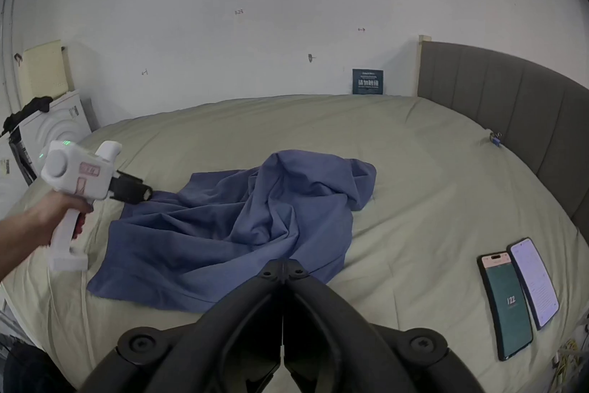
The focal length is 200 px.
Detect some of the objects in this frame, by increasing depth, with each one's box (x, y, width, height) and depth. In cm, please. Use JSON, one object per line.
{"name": "blue cloth", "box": [87, 150, 289, 162], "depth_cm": 23.9}
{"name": "dark blue box", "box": [352, 69, 32, 26], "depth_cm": 96.1}

